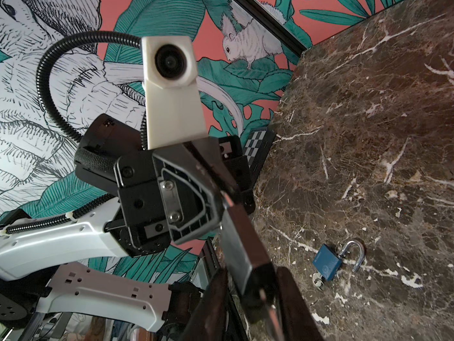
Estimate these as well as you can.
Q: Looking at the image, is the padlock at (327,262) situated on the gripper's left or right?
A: Right for the padlock at (327,262).
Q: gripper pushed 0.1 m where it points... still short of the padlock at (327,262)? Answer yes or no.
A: yes
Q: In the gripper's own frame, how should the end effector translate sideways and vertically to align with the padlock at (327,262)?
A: Move 0.121 m right and 0.194 m down.
